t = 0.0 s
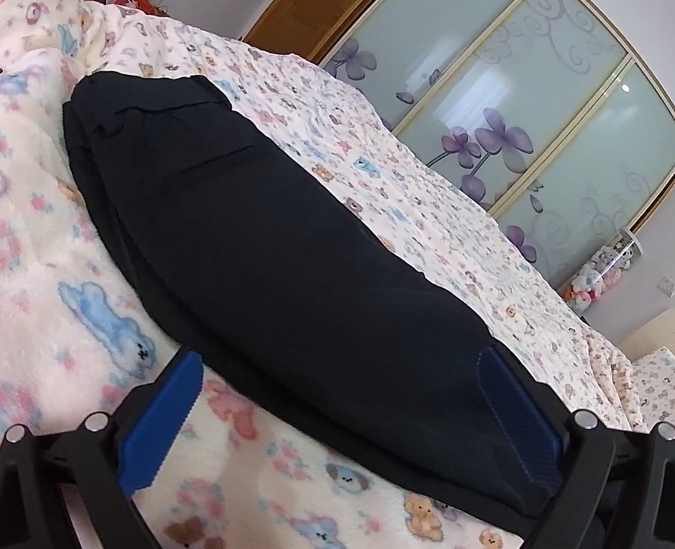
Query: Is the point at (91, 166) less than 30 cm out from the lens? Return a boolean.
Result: True
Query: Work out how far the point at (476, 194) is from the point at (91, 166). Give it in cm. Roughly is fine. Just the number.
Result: 229
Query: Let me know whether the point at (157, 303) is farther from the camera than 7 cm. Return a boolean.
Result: True
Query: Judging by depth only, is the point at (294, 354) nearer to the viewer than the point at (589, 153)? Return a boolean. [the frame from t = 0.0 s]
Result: True
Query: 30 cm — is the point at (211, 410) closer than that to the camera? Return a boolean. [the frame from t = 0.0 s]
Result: True
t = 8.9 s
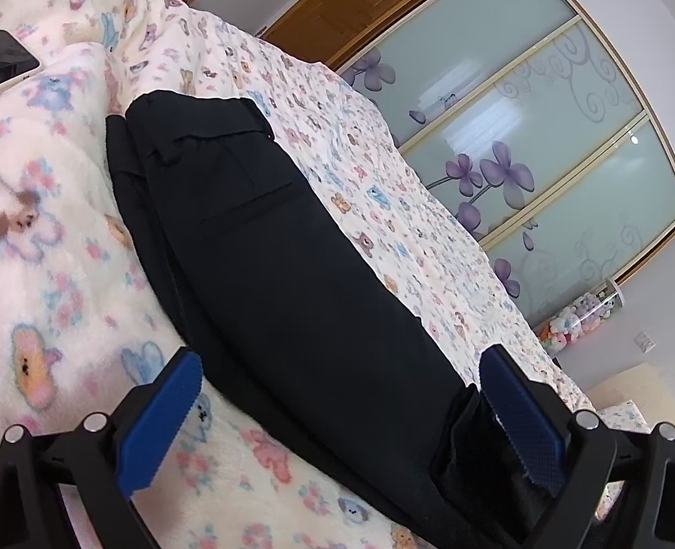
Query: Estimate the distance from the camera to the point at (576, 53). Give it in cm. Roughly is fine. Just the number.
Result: 153
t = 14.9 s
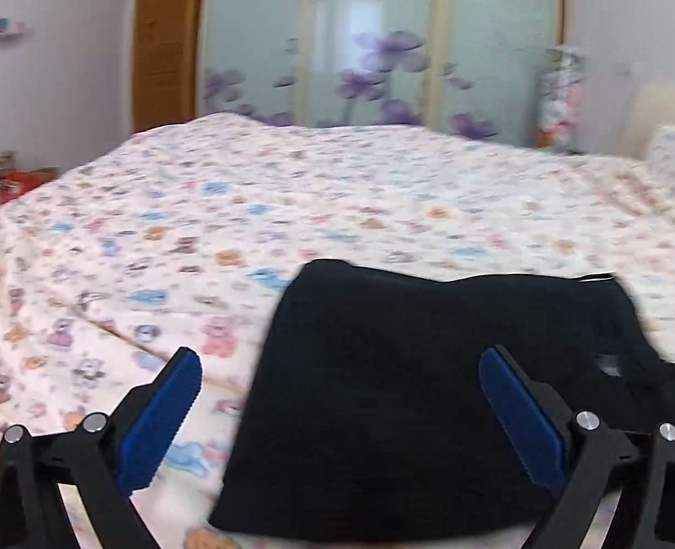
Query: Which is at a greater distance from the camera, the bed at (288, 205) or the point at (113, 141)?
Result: point at (113, 141)
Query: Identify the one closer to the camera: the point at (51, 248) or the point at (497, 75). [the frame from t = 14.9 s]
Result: point at (51, 248)
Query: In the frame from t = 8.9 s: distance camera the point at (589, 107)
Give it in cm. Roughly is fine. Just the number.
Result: 164
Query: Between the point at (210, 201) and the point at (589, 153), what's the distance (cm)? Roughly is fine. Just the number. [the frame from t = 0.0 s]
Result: 250
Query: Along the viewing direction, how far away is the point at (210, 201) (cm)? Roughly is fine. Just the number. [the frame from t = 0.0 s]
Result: 20
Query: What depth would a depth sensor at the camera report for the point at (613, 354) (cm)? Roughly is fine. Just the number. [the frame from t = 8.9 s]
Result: 153
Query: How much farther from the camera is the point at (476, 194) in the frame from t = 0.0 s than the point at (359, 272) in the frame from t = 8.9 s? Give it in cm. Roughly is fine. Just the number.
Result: 180
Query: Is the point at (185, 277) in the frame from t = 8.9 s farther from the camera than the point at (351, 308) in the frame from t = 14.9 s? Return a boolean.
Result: False
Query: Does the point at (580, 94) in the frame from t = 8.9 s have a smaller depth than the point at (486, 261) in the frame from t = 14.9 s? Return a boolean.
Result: False
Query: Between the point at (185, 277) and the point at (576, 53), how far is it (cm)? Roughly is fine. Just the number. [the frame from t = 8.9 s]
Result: 268
